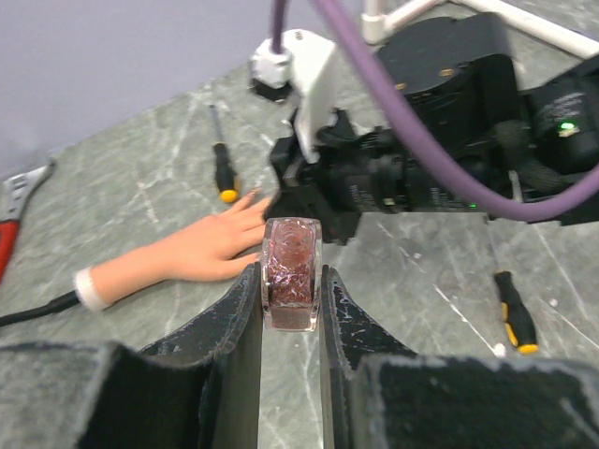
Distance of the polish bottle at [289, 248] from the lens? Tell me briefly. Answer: About 13.6 centimeters.
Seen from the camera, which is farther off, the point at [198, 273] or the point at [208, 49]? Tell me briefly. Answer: The point at [208, 49], by depth.
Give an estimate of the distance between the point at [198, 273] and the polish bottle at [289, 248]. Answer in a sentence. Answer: It comes to 32.8 centimeters.
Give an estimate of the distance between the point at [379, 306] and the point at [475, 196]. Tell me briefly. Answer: Roughly 29.0 centimeters.
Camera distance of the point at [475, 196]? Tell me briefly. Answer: Looks like 14.8 centimeters.
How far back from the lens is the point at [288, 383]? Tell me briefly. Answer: About 39.2 centimeters from the camera.
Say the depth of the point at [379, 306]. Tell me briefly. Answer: Somewhere near 42.2 centimeters.
